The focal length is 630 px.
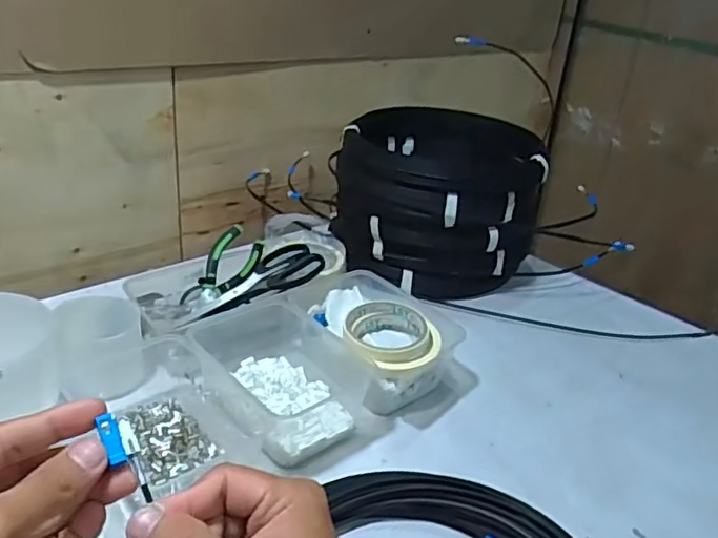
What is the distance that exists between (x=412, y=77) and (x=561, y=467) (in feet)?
3.208

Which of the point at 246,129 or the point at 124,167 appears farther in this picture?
the point at 246,129

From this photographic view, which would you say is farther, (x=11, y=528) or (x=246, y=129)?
(x=246, y=129)

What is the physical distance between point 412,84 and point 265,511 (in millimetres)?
1190

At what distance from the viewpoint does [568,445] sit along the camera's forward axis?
616 millimetres

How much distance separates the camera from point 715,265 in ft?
4.412

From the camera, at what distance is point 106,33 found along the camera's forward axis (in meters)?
0.813

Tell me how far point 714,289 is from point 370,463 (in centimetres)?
109.6

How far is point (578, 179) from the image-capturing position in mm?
1528

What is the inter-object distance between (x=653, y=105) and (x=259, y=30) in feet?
2.856

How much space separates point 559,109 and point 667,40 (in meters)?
0.295

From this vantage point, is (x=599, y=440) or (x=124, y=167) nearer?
(x=599, y=440)

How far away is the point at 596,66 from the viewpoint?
1.404 meters

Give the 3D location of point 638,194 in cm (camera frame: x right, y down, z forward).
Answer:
(63.5, -16.8, 143.3)

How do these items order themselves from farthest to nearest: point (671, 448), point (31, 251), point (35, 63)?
point (31, 251) → point (35, 63) → point (671, 448)

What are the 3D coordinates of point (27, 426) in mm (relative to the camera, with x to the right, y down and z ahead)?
(-151, 72, 288)

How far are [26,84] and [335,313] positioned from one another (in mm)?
476

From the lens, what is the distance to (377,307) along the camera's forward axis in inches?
26.64

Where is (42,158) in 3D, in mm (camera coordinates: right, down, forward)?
(-414, -145, 824)

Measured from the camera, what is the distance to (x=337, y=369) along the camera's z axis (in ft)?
2.300

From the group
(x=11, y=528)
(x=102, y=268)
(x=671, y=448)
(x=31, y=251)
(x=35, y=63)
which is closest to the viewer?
(x=11, y=528)

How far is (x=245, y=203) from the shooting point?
1067 millimetres

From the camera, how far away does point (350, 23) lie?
41.01 inches
